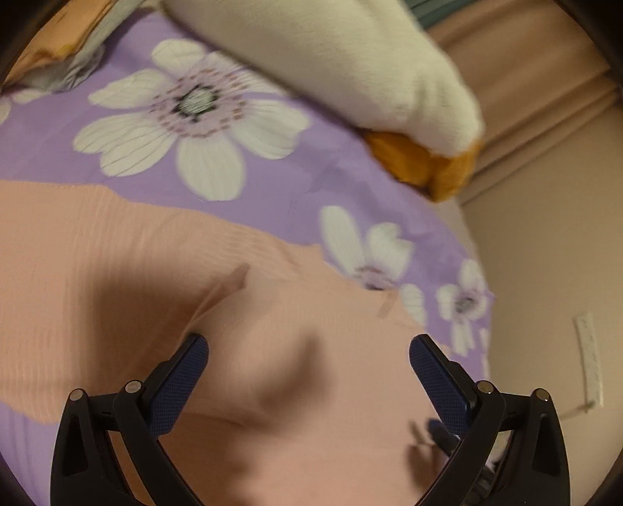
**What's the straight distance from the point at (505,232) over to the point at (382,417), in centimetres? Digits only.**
123.5

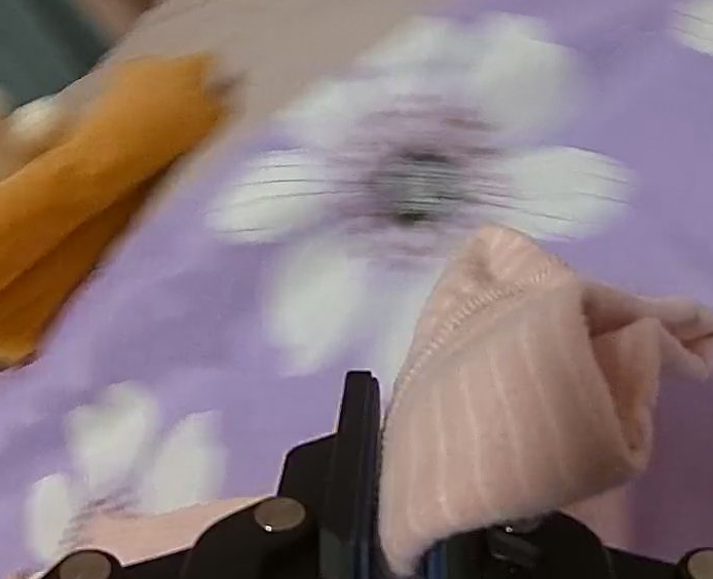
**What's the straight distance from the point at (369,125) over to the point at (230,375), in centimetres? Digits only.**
18.8

